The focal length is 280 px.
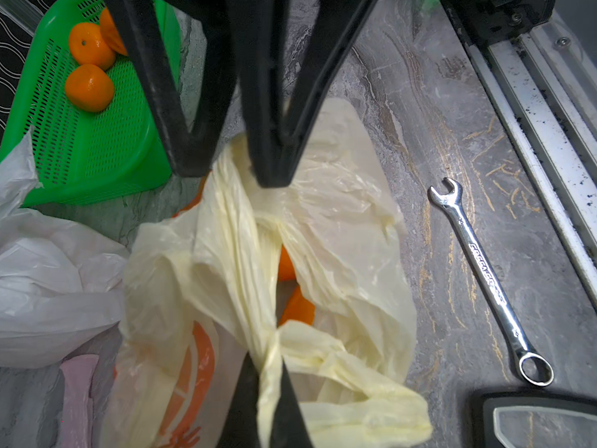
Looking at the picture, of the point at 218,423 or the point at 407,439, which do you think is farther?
the point at 218,423

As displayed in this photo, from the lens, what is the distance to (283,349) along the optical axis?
97mm

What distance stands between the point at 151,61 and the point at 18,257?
0.944 ft

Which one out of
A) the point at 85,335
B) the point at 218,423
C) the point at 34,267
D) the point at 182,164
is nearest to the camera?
the point at 182,164

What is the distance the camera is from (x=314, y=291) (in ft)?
0.36

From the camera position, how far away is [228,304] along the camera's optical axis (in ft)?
0.30

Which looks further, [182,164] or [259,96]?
[182,164]

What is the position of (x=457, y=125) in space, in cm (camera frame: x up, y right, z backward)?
(10.1, 17.1, -32.0)

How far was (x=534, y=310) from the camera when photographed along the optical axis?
0.871 feet

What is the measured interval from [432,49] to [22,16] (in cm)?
81.6

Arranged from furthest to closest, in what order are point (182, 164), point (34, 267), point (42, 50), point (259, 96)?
point (42, 50) > point (34, 267) > point (182, 164) > point (259, 96)

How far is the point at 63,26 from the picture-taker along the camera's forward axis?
1.481 ft

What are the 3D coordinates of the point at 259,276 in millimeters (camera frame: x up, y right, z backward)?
(-15, -13, -88)

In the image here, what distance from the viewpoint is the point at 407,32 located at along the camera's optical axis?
366 mm

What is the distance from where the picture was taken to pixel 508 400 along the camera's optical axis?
242 mm

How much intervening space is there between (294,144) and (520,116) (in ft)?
1.09

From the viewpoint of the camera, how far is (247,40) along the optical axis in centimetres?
6.6

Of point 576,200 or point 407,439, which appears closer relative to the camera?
point 407,439

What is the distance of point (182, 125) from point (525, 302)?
12.21 inches

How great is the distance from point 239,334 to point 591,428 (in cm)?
30.0

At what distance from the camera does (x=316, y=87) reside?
88 mm

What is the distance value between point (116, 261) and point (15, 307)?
0.308 feet

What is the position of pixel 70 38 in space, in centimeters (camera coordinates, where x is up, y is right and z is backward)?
(31.2, -41.1, -44.6)
